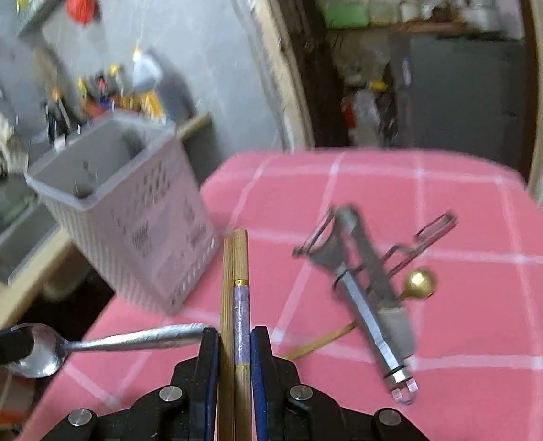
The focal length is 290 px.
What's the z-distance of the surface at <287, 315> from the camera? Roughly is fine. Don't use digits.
twenty-four centimetres
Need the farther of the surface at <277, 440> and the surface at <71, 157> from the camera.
the surface at <71, 157>
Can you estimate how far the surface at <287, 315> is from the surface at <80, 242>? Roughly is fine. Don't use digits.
twenty centimetres
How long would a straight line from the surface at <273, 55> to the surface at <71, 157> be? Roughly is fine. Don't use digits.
fifty-nine centimetres
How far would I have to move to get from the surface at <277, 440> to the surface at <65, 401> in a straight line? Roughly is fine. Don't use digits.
twenty-six centimetres
